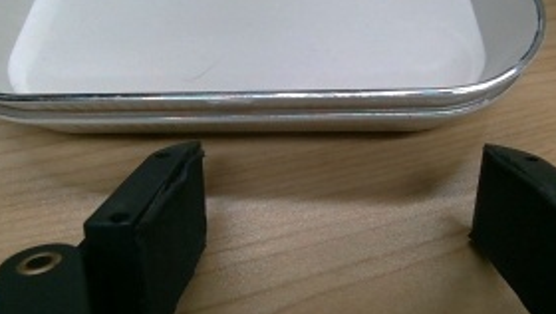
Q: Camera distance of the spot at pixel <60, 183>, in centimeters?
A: Somewhere near 11.4 cm.
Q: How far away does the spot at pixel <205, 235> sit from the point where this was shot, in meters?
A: I'd estimate 0.103 m.
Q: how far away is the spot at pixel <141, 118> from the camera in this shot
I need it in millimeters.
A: Around 99 mm.
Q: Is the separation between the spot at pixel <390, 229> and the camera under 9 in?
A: yes
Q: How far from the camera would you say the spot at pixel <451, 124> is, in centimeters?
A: That's 11.8 cm.
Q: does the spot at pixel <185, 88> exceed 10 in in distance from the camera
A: no
